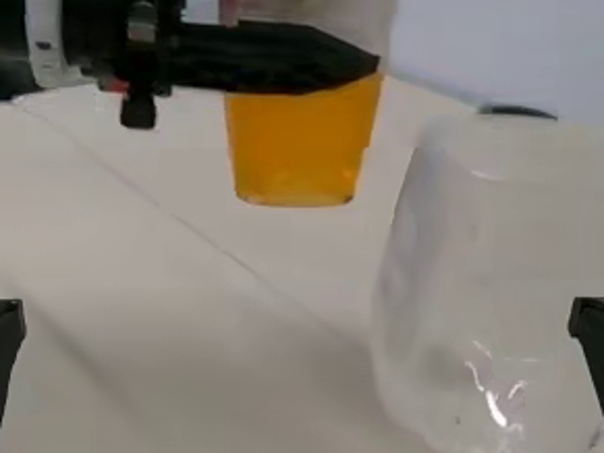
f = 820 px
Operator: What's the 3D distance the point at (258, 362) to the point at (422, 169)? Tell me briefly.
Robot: 20.9cm
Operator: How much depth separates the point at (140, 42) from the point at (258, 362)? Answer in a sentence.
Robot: My estimate is 13.8cm.
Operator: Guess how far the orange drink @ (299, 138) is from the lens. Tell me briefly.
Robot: Looks like 29.8cm.
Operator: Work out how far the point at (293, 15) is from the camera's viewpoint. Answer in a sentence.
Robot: I'd say 26.9cm.
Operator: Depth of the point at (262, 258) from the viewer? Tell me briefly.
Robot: 49.6cm.
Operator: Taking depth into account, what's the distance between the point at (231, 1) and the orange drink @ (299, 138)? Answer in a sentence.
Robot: They're about 5.5cm apart.
